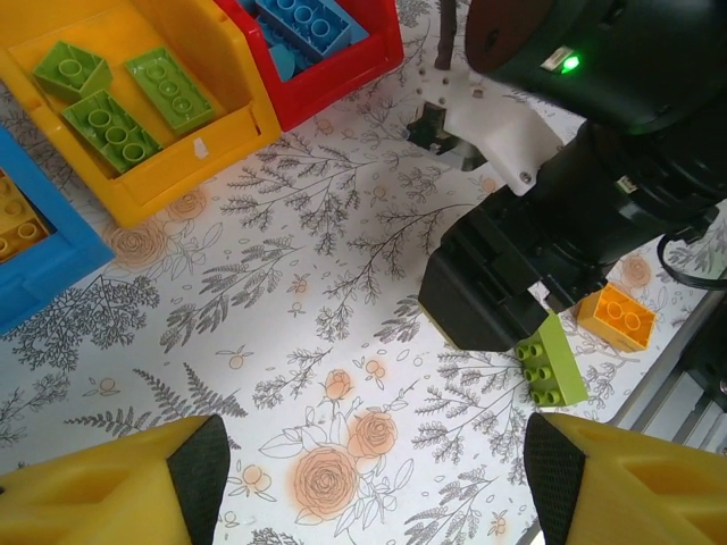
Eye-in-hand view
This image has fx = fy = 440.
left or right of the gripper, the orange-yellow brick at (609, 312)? right
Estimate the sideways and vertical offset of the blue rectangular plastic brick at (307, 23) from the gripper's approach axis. 5 centimetres to the left, then 10 centimetres up
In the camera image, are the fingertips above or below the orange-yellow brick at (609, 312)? below
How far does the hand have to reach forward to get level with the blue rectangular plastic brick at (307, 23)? about 29 centimetres
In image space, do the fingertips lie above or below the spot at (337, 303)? below
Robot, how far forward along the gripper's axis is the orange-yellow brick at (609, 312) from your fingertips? about 21 centimetres
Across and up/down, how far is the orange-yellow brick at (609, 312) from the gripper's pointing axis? 18 centimetres to the right, then 10 centimetres down
